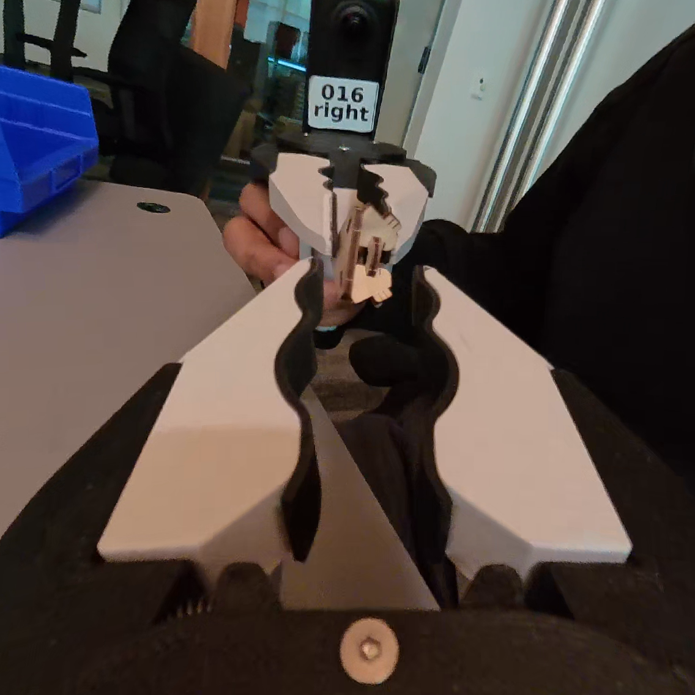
**Question:** Depth of pixel (x=196, y=80) from the viewer in m?
**Answer:** about 2.250 m

**Question:** Say the depth of pixel (x=213, y=93). In m, please.
**Answer:** about 2.310 m

**Question:** Pixel (x=514, y=374) is how far from the camera in m?
**Answer:** about 0.091 m

**Question:** Range to pixel (x=145, y=531) in m?
**Answer:** about 0.069 m

**Question:** What is the depth value of pixel (x=660, y=177) in m?
**Answer:** about 0.261 m

**Question:** For my depth test, please say which of pixel (x=32, y=413) and pixel (x=48, y=193) is the farther object.
**Answer:** pixel (x=48, y=193)

